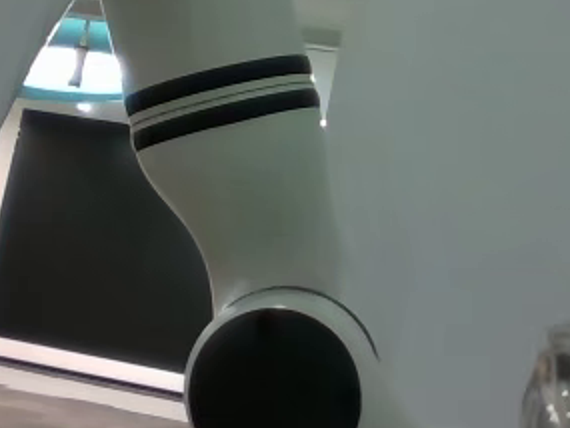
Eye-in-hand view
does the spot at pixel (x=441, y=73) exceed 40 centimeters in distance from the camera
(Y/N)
Y.
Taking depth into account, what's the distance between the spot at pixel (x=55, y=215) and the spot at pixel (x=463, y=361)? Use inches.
195.7 inches.
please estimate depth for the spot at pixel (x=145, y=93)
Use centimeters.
46.6 centimeters.
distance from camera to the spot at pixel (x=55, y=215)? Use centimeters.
560.5 centimeters.
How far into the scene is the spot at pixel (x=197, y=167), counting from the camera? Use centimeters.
45.7 centimeters.
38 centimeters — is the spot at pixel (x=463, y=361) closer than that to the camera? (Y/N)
N.
